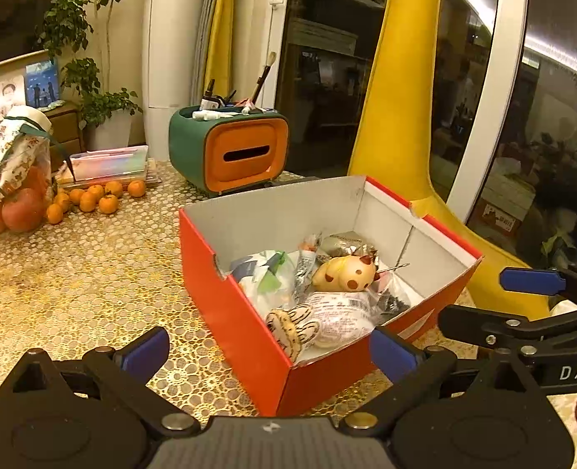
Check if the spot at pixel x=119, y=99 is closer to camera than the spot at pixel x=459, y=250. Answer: No
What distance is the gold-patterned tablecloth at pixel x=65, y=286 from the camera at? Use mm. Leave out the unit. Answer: 331
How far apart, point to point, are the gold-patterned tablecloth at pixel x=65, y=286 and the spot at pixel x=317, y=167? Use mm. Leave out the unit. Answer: 1788
